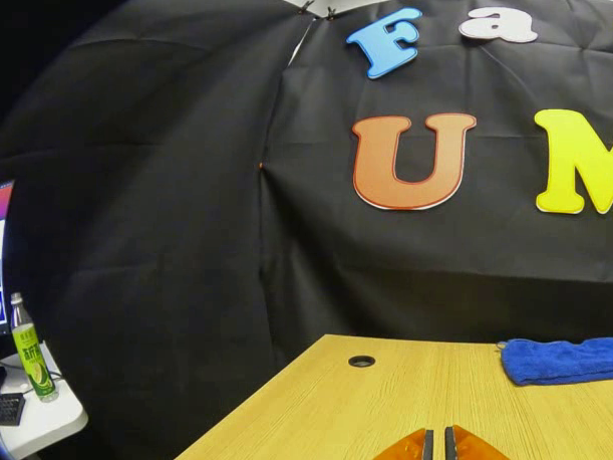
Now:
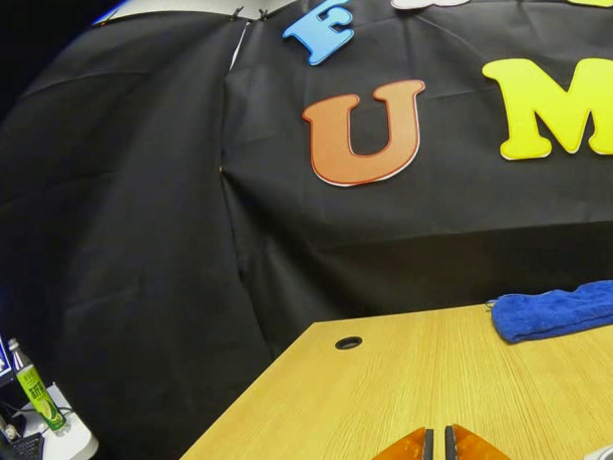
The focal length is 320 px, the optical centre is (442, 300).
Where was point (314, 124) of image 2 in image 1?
[362, 139]
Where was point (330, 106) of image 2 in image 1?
[381, 125]
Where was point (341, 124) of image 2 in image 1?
[389, 145]
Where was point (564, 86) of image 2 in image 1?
[607, 145]
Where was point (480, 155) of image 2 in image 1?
[516, 201]
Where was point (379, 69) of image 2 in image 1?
[435, 96]
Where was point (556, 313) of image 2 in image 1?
[562, 363]
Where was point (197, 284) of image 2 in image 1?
[216, 276]
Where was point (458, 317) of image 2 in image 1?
[469, 353]
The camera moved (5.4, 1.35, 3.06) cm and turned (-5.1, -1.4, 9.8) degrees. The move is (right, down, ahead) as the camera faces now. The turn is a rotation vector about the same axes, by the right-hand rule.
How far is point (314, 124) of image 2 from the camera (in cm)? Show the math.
In image 1: (362, 139)
Lens distortion: too large to triangulate
Estimated depth ≈ 63.5 cm
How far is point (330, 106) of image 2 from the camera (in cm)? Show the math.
In image 1: (381, 125)
Lens distortion: too large to triangulate
Estimated depth ≈ 62.3 cm
